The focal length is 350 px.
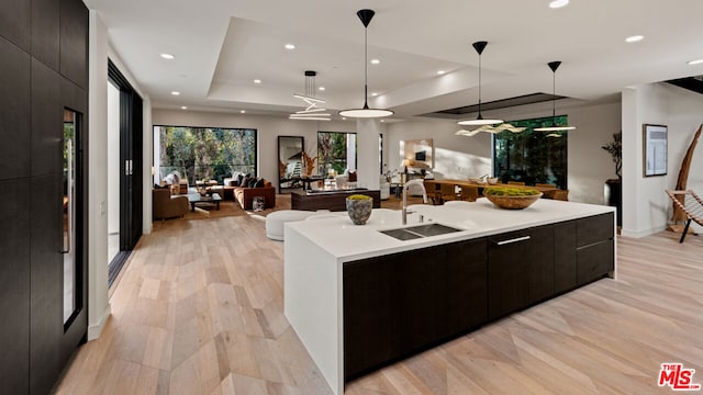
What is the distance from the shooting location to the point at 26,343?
1695 mm

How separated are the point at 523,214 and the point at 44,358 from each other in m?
3.61

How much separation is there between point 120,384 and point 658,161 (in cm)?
812

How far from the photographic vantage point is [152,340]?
8.45 ft

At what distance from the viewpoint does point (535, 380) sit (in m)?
2.09

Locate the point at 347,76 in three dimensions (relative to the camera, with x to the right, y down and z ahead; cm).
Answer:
(-7, -220, 634)

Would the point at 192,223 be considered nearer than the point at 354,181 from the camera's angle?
Yes

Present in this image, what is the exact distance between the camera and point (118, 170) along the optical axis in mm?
5266

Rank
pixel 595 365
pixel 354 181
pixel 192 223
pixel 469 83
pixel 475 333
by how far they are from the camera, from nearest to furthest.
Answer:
pixel 595 365
pixel 475 333
pixel 469 83
pixel 192 223
pixel 354 181

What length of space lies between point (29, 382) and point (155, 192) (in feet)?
20.5

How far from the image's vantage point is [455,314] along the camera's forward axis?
96.6 inches

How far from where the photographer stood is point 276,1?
106 inches

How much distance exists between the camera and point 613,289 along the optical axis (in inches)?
139

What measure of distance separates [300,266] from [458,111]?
30.1ft

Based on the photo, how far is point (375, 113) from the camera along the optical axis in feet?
10.9

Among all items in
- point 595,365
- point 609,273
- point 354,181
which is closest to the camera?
point 595,365

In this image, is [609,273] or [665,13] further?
[609,273]

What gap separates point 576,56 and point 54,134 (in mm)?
5029

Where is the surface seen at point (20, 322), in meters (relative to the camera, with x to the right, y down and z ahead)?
(-1.55, 0.58, 1.63)

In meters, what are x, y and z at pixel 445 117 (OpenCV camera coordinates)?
(2.95, -2.50, 10.96)

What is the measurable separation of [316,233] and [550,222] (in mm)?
2049

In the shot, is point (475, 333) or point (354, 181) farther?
point (354, 181)

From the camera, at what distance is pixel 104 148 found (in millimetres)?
2883
